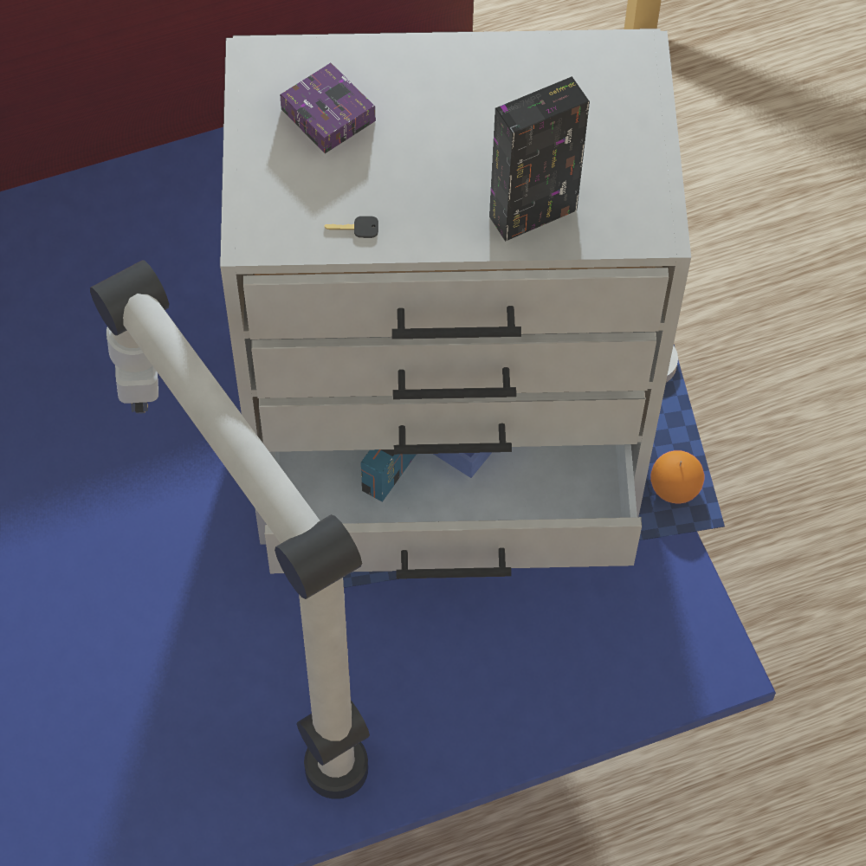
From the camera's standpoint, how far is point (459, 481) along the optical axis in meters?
2.592

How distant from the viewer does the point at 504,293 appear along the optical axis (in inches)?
86.08

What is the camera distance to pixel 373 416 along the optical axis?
240.4cm

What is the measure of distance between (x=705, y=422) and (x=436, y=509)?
1.097 m

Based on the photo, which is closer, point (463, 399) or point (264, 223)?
point (264, 223)

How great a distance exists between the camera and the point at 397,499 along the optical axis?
2.579 metres

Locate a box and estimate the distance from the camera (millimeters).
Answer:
[327,107], 2218 millimeters

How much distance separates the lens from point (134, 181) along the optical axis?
2.990 m

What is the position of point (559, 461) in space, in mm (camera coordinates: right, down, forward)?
(158, 35, 2607)

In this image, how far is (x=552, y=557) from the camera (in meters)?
2.512

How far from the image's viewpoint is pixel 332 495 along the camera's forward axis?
8.467ft

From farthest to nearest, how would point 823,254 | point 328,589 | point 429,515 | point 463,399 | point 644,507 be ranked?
point 823,254 > point 644,507 > point 429,515 > point 463,399 > point 328,589

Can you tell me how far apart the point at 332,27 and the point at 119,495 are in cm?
73.2

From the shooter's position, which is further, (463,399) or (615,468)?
(615,468)

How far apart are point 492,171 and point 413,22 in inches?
37.25

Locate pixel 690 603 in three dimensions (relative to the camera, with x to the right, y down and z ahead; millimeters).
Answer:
(329, 217, 2672)

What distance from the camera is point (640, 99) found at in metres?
2.261

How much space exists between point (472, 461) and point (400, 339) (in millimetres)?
328
